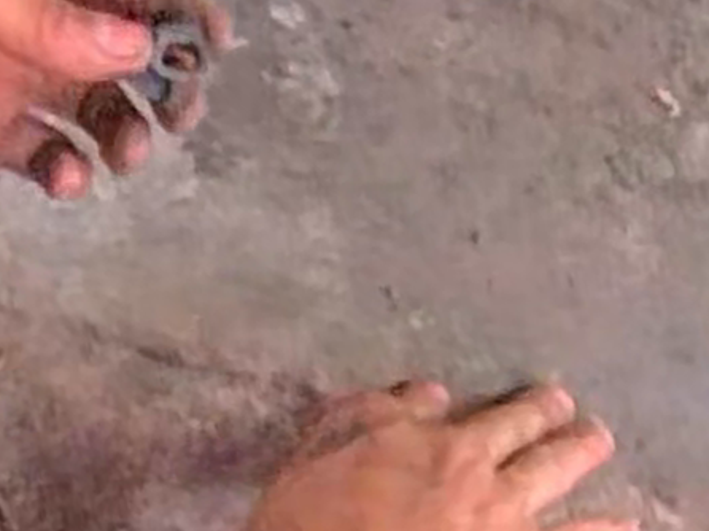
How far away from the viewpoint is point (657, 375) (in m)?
0.453

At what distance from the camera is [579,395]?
447 mm

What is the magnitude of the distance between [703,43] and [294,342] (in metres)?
0.203

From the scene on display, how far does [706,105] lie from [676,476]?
0.478 ft

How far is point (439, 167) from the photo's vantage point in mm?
474

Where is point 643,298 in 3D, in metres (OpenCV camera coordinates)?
(0.107, 0.012, 0.462)

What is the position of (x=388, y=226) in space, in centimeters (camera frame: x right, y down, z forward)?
(1.3, -1.4, 46.5)

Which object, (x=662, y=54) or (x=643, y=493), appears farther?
(x=662, y=54)

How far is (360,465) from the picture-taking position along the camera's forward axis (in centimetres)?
33.4

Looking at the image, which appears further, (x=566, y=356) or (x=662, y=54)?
(x=662, y=54)

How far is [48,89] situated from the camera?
0.395 meters

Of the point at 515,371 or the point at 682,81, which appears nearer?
the point at 515,371

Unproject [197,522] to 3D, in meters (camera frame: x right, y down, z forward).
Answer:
(-0.056, 0.092, 0.442)

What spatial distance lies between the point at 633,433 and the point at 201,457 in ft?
0.514

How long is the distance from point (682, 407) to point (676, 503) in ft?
0.113

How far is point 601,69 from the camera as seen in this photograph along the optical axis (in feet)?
1.620

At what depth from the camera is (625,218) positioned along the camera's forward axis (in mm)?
471

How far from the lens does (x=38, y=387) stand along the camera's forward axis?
45.3 cm

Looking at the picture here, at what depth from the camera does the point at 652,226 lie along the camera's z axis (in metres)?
0.471

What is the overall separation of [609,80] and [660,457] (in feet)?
0.487
